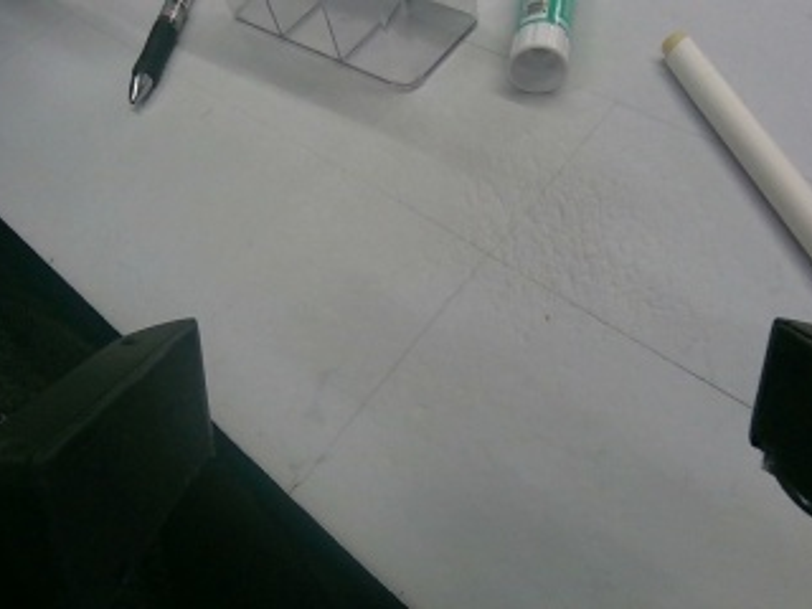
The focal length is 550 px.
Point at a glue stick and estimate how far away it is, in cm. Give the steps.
Position in the image: (539, 44)
Endpoints: (514, 42), (570, 48)
Apparent size = sqrt((570 - 514)^2 + (48 - 42)^2) = 56 px
Actual size: about 2.3 cm
Depth = focal length * actual size / apparent size = 550 * 2.3 / 56 = 22.6 cm
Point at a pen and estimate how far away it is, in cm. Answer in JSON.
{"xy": [150, 62], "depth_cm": 27.8}
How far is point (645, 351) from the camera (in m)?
0.183
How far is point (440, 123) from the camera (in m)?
0.242
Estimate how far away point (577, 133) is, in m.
0.229
